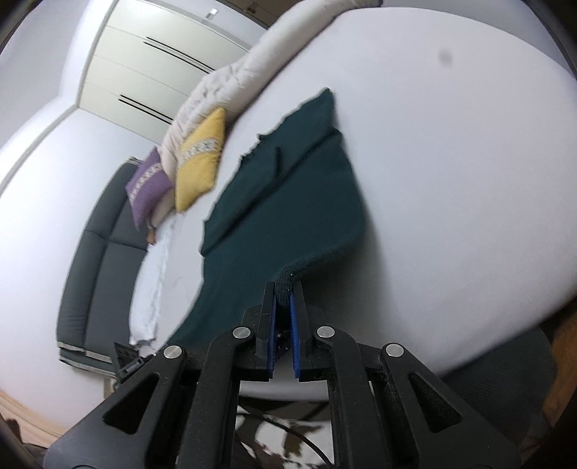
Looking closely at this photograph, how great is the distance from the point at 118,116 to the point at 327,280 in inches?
124.22

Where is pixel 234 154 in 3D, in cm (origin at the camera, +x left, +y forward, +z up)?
(18.4, 74.1, 28.5)

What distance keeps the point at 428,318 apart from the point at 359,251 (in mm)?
109

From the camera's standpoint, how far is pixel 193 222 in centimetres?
87.6

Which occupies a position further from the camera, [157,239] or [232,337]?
[157,239]

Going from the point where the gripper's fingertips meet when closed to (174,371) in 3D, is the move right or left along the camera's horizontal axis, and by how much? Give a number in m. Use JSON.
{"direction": "left", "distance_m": 0.037}

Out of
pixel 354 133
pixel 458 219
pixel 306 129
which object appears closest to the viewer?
pixel 458 219

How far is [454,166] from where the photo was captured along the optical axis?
17.7cm

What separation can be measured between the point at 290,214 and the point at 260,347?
0.289m

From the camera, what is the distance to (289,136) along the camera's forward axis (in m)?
0.444

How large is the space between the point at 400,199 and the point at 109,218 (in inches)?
84.99

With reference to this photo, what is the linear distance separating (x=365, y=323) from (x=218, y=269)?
35.5 cm

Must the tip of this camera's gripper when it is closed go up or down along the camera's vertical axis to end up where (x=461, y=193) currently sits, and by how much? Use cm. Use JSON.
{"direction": "up", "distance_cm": 7.9}

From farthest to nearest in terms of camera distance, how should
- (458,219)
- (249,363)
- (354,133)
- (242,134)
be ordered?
(242,134) → (354,133) → (458,219) → (249,363)

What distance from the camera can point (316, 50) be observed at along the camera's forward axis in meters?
0.532

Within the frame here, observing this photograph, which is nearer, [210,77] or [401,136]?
[401,136]

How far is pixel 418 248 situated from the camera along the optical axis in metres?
0.194

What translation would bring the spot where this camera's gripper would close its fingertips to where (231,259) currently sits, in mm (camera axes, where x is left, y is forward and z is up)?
(115, 320, -10)

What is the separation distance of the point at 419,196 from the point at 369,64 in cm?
30.3

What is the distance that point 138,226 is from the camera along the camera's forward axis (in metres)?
1.299

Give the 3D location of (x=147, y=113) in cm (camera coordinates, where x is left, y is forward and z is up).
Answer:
(169.0, 203.9, 147.9)

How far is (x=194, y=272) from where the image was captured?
65.3cm

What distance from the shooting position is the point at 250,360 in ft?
0.226

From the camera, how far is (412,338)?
0.167 meters

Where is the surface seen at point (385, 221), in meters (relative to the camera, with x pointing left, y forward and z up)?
(-0.108, 0.233, 0.017)

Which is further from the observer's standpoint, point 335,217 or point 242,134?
point 242,134

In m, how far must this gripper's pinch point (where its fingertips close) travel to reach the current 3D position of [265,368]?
0.065
